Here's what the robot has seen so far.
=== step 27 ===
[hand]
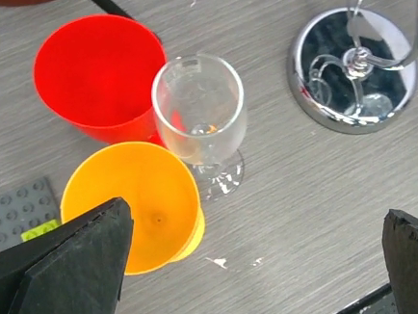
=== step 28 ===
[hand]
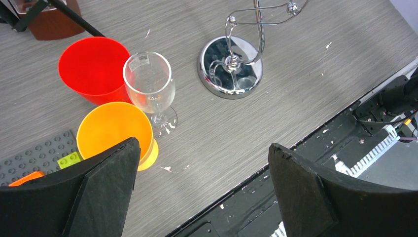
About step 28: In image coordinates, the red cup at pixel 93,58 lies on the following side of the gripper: left.
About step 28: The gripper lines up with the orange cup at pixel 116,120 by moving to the left.
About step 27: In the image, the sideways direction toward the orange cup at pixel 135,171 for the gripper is left.
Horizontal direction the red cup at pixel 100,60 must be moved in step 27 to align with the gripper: right.
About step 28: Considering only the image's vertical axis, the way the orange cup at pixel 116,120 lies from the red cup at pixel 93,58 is down.
